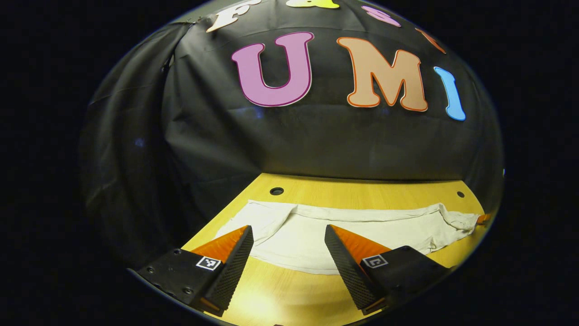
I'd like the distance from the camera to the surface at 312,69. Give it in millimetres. around 348 millimetres
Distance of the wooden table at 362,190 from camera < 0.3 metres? no
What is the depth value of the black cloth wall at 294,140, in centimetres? around 52.7 centimetres
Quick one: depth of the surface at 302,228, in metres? around 0.365 metres
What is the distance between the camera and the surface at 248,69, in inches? around 15.6 inches
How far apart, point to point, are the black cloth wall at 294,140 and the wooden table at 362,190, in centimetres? around 33.8 centimetres
